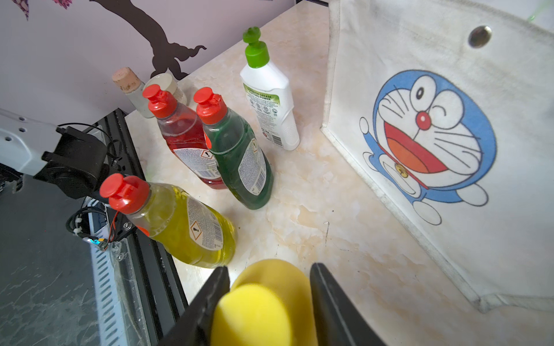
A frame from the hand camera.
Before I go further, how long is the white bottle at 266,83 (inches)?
7.7
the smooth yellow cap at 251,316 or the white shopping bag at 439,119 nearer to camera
smooth yellow cap
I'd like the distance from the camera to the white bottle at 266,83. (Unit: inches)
10.7
